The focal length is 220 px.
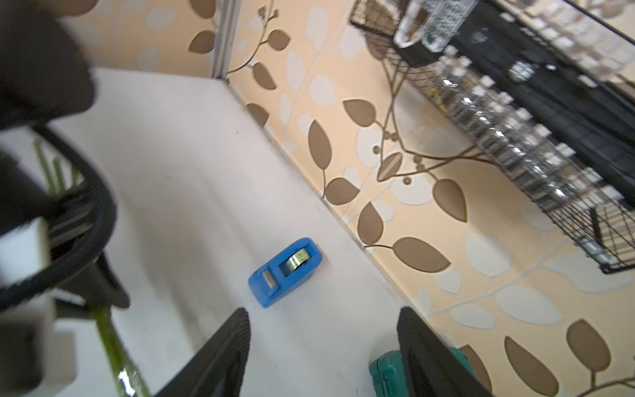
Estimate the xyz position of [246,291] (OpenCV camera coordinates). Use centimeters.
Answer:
(-11.9, 14.2, 34.8)

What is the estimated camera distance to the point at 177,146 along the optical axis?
0.47m

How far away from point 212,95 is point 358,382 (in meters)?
0.73

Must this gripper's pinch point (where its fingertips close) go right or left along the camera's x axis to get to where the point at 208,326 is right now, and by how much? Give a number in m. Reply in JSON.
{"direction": "left", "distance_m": 0.155}

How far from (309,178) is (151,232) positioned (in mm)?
364

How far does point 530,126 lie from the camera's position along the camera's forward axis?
0.694ft

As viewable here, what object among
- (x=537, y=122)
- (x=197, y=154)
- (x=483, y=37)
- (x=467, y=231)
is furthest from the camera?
(x=197, y=154)

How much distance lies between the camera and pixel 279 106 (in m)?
0.61

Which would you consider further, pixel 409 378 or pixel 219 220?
pixel 219 220

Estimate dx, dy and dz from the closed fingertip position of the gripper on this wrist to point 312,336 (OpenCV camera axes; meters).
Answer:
(-0.016, 0.158, 0.256)

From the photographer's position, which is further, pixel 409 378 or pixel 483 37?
pixel 483 37

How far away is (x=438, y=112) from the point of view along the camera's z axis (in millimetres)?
391

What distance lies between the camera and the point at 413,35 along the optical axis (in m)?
0.28

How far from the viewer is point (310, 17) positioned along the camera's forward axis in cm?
50.0

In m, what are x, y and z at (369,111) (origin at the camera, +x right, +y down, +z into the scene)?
(0.098, -0.162, 0.465)

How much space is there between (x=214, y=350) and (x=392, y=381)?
34.8 centimetres

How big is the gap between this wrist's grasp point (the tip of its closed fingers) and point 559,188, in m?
0.25

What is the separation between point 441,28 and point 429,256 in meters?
0.37

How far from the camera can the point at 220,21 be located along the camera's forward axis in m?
0.65

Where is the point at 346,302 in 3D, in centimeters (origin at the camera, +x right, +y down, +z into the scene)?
(4.4, 18.8, 41.6)

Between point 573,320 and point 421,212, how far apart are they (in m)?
0.27

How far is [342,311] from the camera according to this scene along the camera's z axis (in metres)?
0.40

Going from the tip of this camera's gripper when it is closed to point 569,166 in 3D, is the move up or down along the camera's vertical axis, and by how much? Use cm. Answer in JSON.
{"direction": "up", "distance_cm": 7.4}

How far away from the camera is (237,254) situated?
0.38 metres

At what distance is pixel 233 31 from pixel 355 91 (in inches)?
18.01

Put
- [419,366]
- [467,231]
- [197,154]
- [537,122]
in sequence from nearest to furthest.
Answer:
[419,366] < [537,122] < [467,231] < [197,154]
